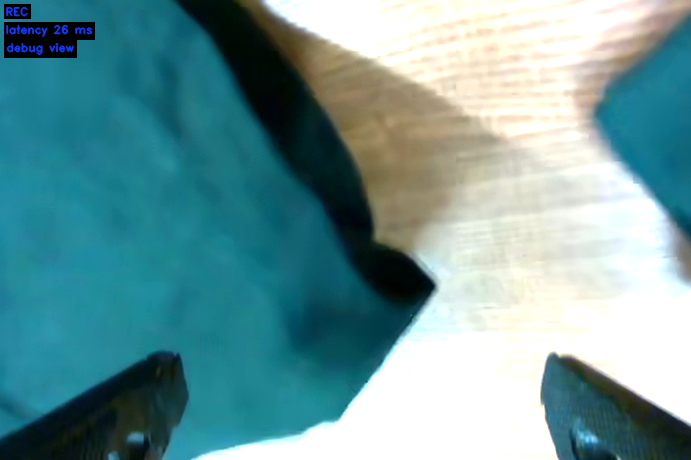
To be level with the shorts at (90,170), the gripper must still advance 95 millimetres.
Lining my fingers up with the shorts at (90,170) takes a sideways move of 109 millimetres left.
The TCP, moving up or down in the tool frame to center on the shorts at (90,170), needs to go 12 millimetres up.
